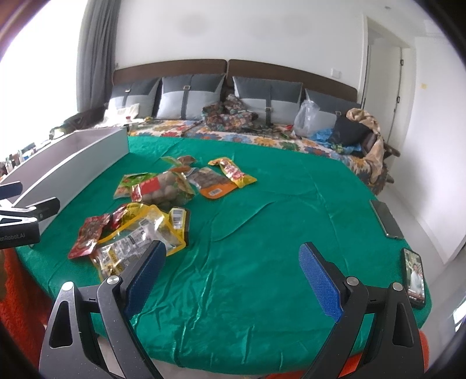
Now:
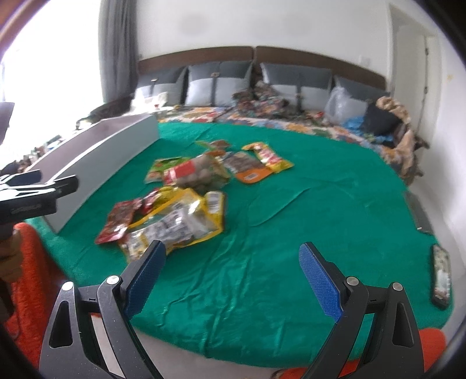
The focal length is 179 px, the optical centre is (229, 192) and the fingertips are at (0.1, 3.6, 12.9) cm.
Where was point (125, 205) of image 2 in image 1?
[95, 220]
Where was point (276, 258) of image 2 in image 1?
[237, 271]
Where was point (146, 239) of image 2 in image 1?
[114, 254]
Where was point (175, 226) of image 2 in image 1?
[141, 241]
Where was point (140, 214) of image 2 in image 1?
[108, 230]
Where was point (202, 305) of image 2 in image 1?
[169, 317]
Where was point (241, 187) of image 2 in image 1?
[204, 203]
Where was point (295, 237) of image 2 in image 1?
[257, 251]
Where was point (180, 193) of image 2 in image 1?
[146, 209]
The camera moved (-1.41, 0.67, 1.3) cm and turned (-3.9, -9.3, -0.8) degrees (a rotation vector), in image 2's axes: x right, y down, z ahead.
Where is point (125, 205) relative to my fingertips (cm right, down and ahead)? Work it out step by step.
Same point in image 1: (95, 220)
Lens distortion: too large to triangulate
Estimated depth ≈ 29.6 cm
Right of the camera ≈ -19.7 cm
Down from the camera ≈ 2.5 cm
Offset = (right, down, depth) - fingertips = (-19.7, 2.5, 29.6) - (0.1, 3.6, 12.9) = (-19.8, -1.1, 16.7) cm
Is that point where the fingertips would close? no
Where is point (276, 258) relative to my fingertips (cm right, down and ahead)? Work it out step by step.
Same point in image 1: (237, 271)
Lens distortion: too large to triangulate
Estimated depth ≈ 22.5 cm
Right of the camera ≈ 6.2 cm
Down from the camera ≈ 9.0 cm
Offset = (right, down, depth) - fingertips = (6.2, 9.0, 22.5) - (0.1, 3.6, 12.9) = (6.1, 5.4, 9.6) cm
Is that point where the fingertips would close? no
